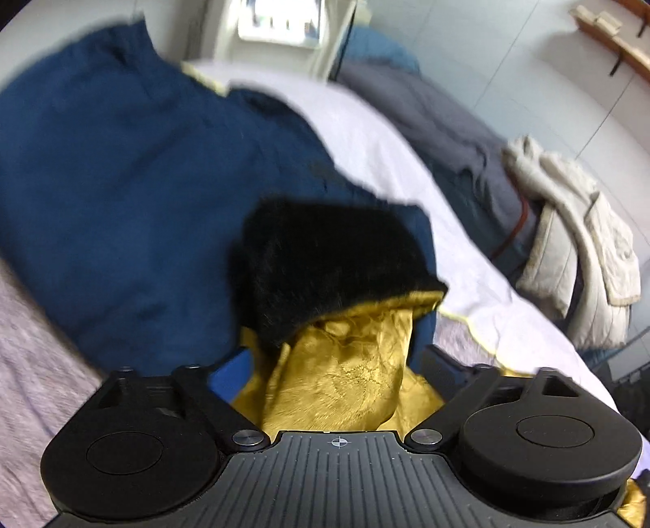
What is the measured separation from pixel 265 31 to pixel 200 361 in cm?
76.5

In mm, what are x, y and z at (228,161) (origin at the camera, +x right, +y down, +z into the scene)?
(-98, -104, 251)

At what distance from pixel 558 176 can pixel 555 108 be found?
566mm

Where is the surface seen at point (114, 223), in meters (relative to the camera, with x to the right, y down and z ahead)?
(-0.151, -0.036, 0.164)

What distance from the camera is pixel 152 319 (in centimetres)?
16.5

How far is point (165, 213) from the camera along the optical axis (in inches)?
7.64

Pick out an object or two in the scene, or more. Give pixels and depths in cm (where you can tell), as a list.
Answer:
- gold sleeve (349,365)
- black fur cuff (325,260)
- bed (390,141): 50.4 cm
- navy garment (122,170): 17.7 cm

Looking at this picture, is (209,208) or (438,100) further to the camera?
(438,100)

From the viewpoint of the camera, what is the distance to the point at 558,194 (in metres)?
0.630

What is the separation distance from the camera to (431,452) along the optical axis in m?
0.058

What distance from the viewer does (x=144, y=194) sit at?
18.5 centimetres

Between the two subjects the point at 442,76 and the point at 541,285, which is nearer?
the point at 541,285

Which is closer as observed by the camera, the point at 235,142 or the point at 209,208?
the point at 209,208

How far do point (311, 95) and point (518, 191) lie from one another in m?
0.654

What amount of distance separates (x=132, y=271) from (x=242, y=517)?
7.04 inches

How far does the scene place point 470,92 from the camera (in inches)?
50.63

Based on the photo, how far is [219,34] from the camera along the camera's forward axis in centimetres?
51.6

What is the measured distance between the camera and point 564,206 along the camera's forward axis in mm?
611
